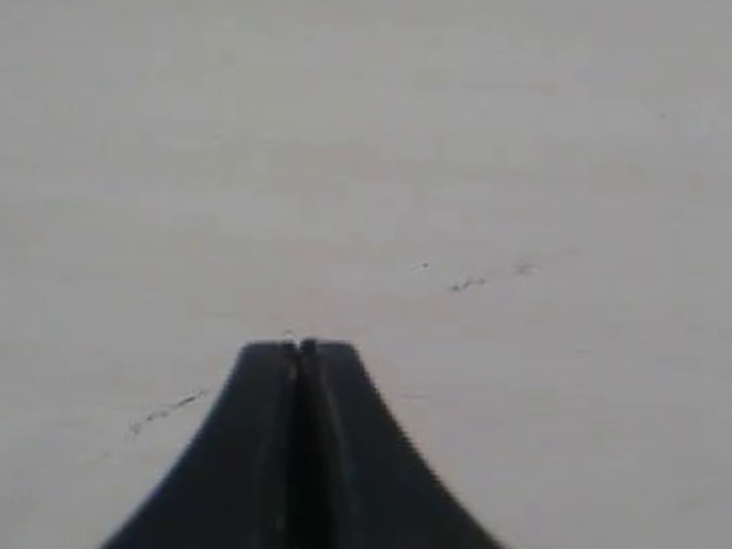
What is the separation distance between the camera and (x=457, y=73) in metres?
0.496

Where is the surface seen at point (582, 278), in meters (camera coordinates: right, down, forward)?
(0.082, 0.001, 0.387)

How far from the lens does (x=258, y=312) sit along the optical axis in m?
0.372

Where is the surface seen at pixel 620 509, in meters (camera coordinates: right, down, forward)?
(0.075, 0.069, 0.313)

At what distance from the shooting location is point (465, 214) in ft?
1.361

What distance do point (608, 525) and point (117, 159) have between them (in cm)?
25.9

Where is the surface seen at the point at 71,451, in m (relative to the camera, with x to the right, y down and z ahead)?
(-0.096, 0.057, 0.326)

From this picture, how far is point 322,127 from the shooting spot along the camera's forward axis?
0.462 meters

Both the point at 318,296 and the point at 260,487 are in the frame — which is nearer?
the point at 260,487

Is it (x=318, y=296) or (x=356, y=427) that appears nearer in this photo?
(x=356, y=427)

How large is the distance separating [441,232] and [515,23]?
0.595ft

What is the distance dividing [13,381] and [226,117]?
17.4 centimetres

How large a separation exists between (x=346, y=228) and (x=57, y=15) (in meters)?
0.255

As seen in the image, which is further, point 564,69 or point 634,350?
point 564,69

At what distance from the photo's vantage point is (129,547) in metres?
0.076

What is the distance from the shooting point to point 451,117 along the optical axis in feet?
1.532

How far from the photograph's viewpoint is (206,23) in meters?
0.537

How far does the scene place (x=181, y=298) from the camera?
378 millimetres

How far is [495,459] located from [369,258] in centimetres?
10.1

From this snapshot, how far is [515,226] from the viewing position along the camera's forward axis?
16.07 inches

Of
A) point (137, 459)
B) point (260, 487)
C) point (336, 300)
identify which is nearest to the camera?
point (260, 487)

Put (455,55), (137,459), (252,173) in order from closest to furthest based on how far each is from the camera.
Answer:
(137,459), (252,173), (455,55)

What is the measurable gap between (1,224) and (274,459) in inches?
13.89
